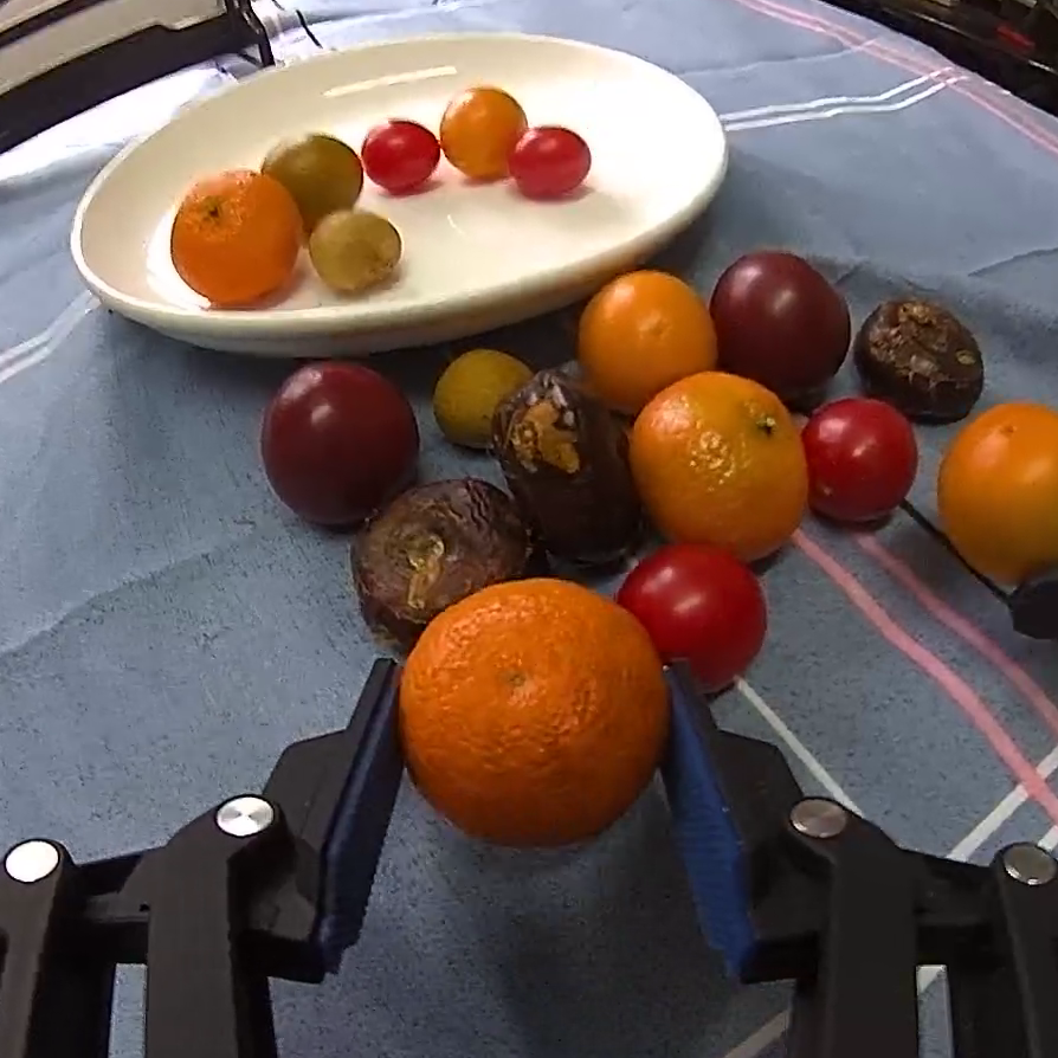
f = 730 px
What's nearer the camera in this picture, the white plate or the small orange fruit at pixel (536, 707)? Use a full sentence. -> When the white plate and the small orange fruit at pixel (536, 707) are compared by distance to the camera, the closer is the small orange fruit.
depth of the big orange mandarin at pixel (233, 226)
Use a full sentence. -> The big orange mandarin at pixel (233, 226) sits 20.2 cm from the camera.
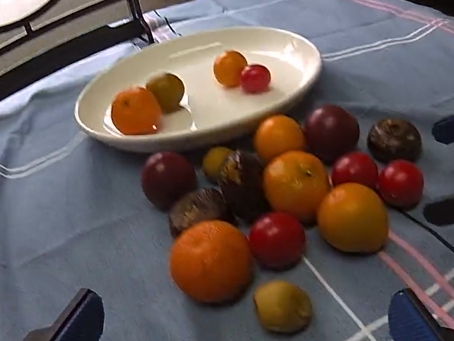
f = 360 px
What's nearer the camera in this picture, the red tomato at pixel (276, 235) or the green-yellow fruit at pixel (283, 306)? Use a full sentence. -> When the red tomato at pixel (276, 235) and the green-yellow fruit at pixel (283, 306) are compared by distance to the camera, the closer is the green-yellow fruit.
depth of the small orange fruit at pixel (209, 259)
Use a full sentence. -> The small orange fruit at pixel (209, 259) sits 17.2 cm from the camera.
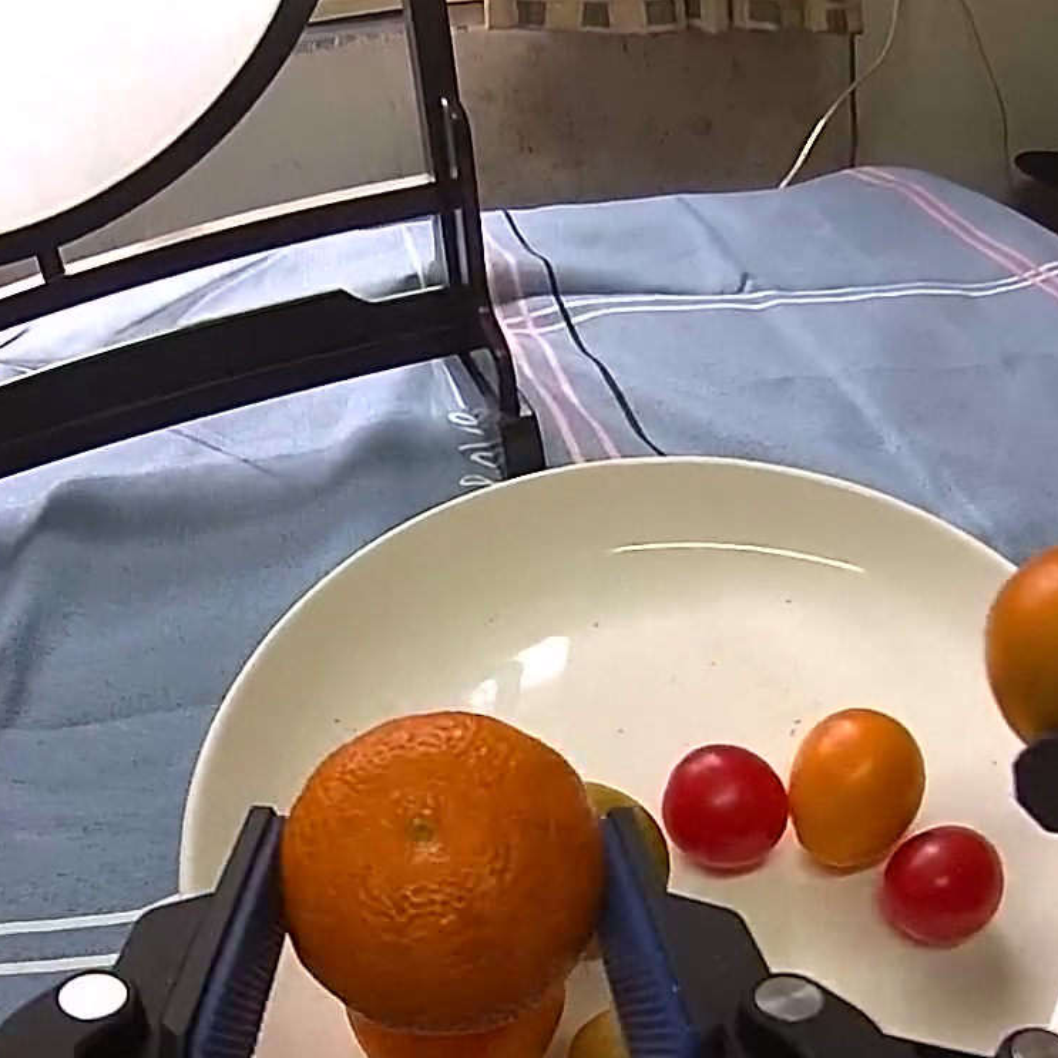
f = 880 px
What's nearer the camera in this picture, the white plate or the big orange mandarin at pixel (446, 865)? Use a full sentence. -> When the white plate and the big orange mandarin at pixel (446, 865) are compared by distance to the camera, the closer is the big orange mandarin.
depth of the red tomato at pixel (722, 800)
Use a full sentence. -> The red tomato at pixel (722, 800) sits 19.6 cm from the camera.
